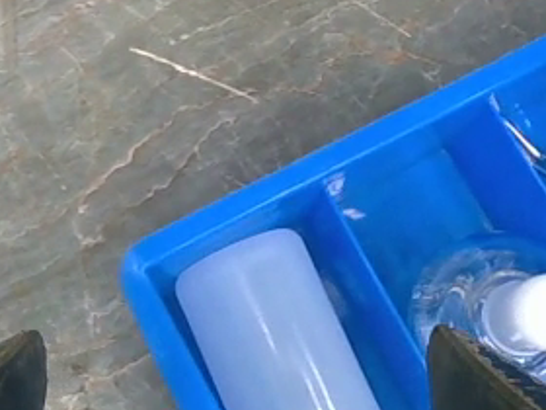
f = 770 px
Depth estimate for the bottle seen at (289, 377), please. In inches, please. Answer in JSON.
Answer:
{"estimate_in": 11.7}
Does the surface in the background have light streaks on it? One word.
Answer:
Yes
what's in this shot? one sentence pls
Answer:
A blue divided tray on a grey veined surface holds a pale translucent cylinder and a clear container with a white top, with dark gripper tips at the bottom edge.
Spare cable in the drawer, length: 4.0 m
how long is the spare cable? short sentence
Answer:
The spare cable is 4.0 m long.
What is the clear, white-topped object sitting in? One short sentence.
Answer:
It is sitting in a blue divided tray.
